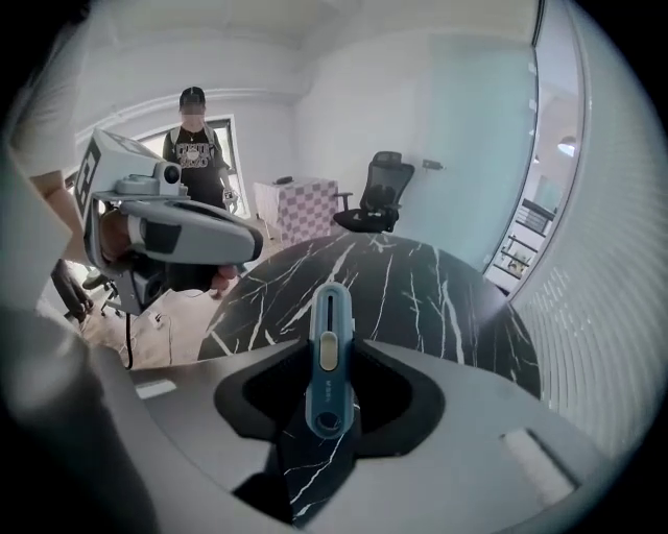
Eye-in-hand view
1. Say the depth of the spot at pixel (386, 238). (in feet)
2.0
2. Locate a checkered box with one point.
(308, 199)
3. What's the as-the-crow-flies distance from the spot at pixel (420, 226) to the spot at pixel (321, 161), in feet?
5.5
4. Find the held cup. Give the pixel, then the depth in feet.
held cup not visible
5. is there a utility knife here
yes
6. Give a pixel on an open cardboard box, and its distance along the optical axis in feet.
can't see any open cardboard box
